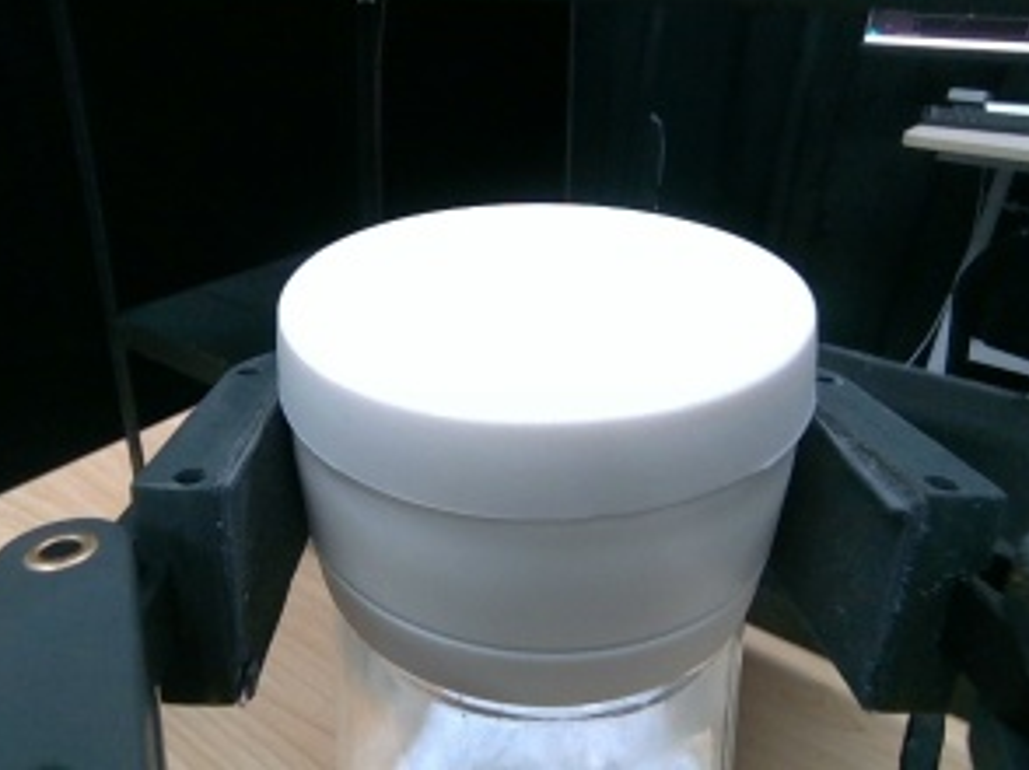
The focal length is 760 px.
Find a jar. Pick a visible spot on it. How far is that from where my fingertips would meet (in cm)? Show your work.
Where the fingertips would meet: at (521, 394), depth ≈ 11.2 cm
Jar: at (544, 456), depth ≈ 6.0 cm
Forward = object depth - fingertip depth = 6.0 - 11.2 = -5.2 cm
Right of the fingertips ≈ -0.2 cm
Down from the fingertips ≈ 0.2 cm
Straight-line distance = √(forward² + right² + down²) = √((-5.2)² + (-0.2)² + 0.2²) = 5.2 cm
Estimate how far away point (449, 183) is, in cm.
139.1
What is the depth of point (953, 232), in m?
1.658
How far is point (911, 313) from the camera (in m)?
1.768
